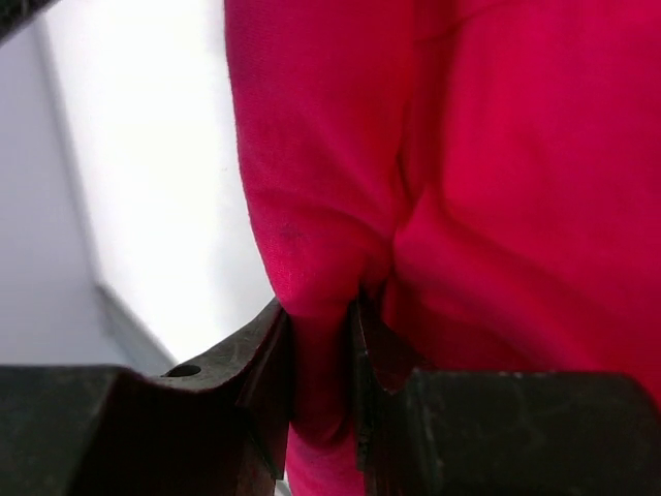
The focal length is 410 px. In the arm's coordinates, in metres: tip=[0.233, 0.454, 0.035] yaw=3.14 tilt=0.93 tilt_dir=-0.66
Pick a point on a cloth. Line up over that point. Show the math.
Cloth: pixel (450, 157)
Going straight down, the gripper lands at: (350, 285)
Offset right in the image ≈ 0.041 m
Offset up in the image ≈ 0.053 m
Image right, in the arm's axes = (cos(yaw), sin(yaw)) = (cos(3.14), sin(3.14)) = (-1.000, 0.002)
Image up, in the arm's axes = (-sin(yaw), cos(yaw)) = (-0.002, -1.000)
Move = offset right · image right + offset up · image up = 0.041 · (-1.000, 0.002) + 0.053 · (-0.002, -1.000) = (-0.041, -0.053) m
Target = tip + move = (0.233, 0.454) + (-0.041, -0.053) = (0.192, 0.401) m
Length of the move = √((-0.041)² + (-0.053)²) = 0.067 m
Lined up already (within 0.02 m)? 0.067 ≥ 0.02, so no
